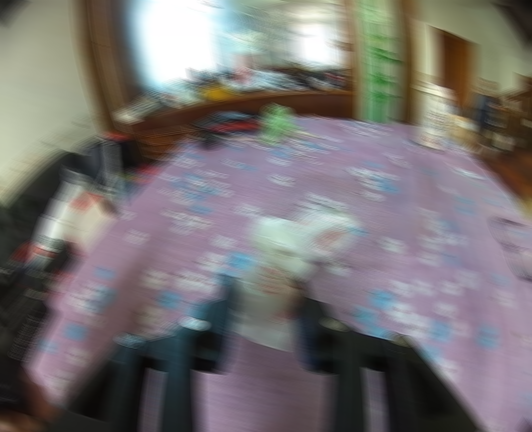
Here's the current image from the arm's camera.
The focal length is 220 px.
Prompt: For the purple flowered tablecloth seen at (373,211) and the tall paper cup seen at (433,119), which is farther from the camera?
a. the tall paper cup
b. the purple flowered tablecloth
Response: a

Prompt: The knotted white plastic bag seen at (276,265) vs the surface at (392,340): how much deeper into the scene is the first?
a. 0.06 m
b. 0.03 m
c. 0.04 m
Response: c

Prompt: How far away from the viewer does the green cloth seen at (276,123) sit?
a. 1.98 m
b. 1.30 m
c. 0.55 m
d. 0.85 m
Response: c

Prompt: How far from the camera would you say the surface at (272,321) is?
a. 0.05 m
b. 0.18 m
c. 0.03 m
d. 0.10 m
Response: d

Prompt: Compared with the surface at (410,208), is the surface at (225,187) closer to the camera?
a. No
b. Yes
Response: a

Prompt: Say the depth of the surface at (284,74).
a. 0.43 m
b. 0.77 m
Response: b

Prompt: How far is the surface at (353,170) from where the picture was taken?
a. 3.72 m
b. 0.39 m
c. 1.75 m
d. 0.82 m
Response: b

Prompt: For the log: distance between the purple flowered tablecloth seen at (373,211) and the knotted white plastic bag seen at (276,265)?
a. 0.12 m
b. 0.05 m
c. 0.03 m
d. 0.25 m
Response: d

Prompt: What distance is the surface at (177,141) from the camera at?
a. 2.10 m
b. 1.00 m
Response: b

